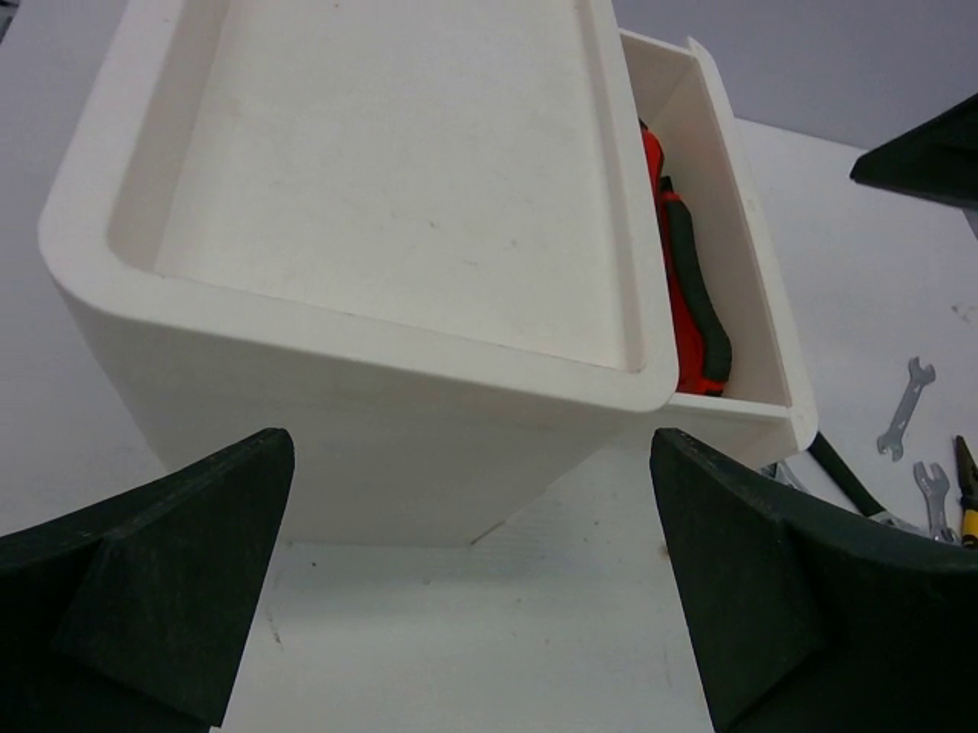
The distance from the fingertips to the white box at (352, 225) is 9.9 cm.
